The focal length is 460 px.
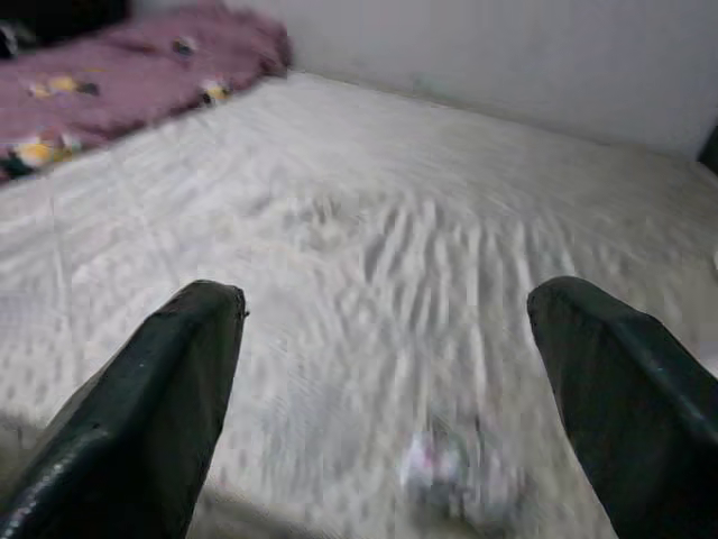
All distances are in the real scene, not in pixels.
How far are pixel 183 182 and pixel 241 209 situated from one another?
113 mm

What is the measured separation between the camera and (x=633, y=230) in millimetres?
809

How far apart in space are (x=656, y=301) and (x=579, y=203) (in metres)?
0.30

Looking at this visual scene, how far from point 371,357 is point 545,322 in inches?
13.53

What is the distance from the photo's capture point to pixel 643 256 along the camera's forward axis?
2.391ft

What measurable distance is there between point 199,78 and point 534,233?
0.83 metres

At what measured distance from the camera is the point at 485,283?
57.6cm

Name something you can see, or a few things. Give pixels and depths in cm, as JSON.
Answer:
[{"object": "small crumpled silvery wrapper", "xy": [448, 465], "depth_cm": 32.0}]

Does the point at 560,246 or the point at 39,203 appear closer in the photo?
the point at 39,203

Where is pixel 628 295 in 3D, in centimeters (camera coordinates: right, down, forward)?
(36.6, 4.4, 61.7)

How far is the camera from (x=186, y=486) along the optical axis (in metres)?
0.07

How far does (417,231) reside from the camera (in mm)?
661

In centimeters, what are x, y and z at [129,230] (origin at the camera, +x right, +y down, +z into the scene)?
(-27.6, -3.9, 54.8)

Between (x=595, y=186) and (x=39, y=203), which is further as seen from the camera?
(x=595, y=186)

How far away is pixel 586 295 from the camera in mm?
85

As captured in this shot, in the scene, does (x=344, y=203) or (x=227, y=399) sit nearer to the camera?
(x=227, y=399)

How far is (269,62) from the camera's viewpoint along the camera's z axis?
1.27 metres

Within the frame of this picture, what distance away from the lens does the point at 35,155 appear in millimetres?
636
